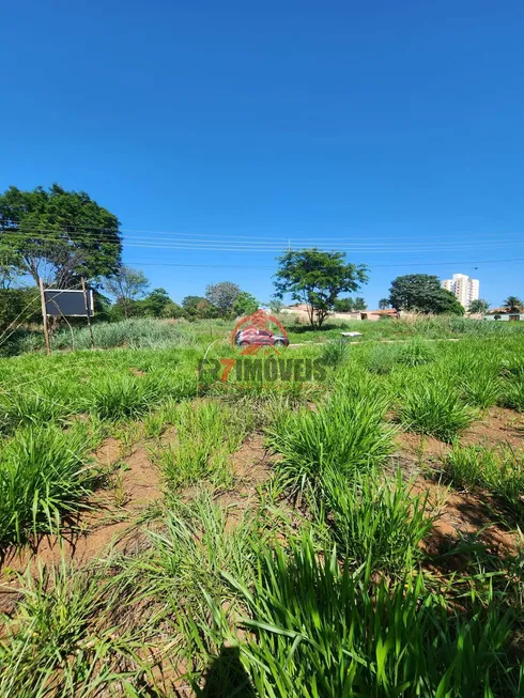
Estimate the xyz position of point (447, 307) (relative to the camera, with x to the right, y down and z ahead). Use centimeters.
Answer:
(2744, -617, 3834)

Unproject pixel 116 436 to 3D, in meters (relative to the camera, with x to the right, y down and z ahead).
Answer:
(-1.34, 0.80, 2.37)

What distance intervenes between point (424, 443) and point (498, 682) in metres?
1.70

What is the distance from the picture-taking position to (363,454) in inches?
71.1

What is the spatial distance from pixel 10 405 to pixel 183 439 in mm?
1788

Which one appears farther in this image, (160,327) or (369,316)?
(369,316)

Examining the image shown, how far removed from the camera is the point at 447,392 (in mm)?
2658

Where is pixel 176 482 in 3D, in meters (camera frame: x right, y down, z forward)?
(-0.59, 0.92, 1.79)

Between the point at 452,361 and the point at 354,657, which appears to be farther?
the point at 452,361

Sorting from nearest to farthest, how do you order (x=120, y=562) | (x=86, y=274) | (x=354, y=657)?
(x=354, y=657), (x=120, y=562), (x=86, y=274)

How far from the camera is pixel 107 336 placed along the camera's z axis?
11422 mm

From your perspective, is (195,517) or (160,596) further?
(195,517)

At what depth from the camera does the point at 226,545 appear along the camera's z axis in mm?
1275

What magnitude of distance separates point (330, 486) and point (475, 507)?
3.21ft

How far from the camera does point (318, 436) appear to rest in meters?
1.82

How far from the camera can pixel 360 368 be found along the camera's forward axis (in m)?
4.25

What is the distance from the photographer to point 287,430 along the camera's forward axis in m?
2.15

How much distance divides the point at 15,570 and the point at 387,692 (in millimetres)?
1623

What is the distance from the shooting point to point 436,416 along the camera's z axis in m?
2.43

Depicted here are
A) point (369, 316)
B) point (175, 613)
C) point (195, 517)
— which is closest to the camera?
point (175, 613)

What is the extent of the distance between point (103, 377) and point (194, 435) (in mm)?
1876

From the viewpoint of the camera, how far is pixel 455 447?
82.0 inches

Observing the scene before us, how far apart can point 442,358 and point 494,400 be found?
193 cm
